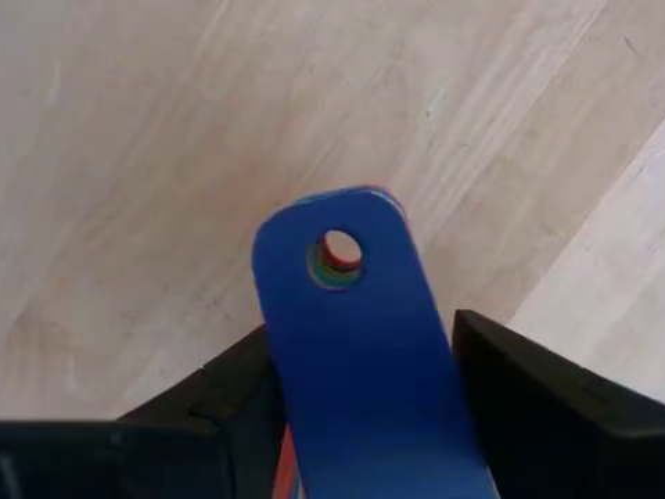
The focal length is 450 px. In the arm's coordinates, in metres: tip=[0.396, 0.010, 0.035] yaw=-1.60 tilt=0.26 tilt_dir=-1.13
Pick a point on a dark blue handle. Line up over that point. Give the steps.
Dark blue handle: pixel (355, 319)
Where the gripper would land: (372, 328)
Offset right in the image ≈ -0.012 m
Offset up in the image ≈ 0.015 m
Image right, in the arm's axes = (cos(yaw), sin(yaw)) = (cos(-1.60), sin(-1.60)) = (-0.029, -1.000)
Image up, in the arm's axes = (-sin(yaw), cos(yaw)) = (1.000, -0.029)
Move = offset right × image right + offset up × image up = -0.012 × (-0.029, -1.000) + 0.015 × (1.000, -0.029) = (0.015, 0.012) m
New position = tip + move = (0.396, 0.010) + (0.015, 0.012) = (0.411, 0.022) m
Distance to move = √(0.015² + 0.012²) = 0.019 m
Lined up already (within 0.02 m)? 0.019 < 0.02, so yes
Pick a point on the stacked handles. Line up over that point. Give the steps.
Stacked handles: pixel (360, 402)
Where the gripper would land: (372, 328)
Offset right in the image ≈ -0.012 m
Offset up in the image ≈ 0.000 m
Image right, in the arm's axes = (cos(yaw), sin(yaw)) = (cos(-1.60), sin(-1.60)) = (-0.029, -1.000)
Image up, in the arm's axes = (-sin(yaw), cos(yaw)) = (1.000, -0.029)
Move = offset right × image right + offset up × image up = -0.012 × (-0.029, -1.000) + 0.000 × (1.000, -0.029) = (0.000, 0.012) m
New position = tip + move = (0.396, 0.010) + (0.000, 0.012) = (0.396, 0.022) m
Distance to move = √(0.000² + 0.012²) = 0.012 m
Lined up already (within 0.02 m)? 0.012 < 0.02, so yes
